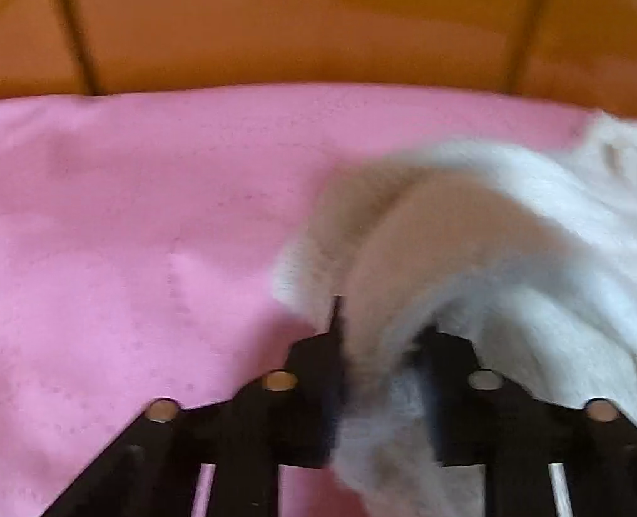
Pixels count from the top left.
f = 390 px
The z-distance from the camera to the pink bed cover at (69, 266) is 181 millimetres.
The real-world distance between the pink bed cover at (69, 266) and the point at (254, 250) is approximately 107 millimetres.
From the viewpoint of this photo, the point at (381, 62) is 305 millimetres away.
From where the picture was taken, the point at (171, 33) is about 285 millimetres away.
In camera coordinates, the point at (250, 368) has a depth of 153 millimetres.
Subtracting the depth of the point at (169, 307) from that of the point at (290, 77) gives 151 millimetres.
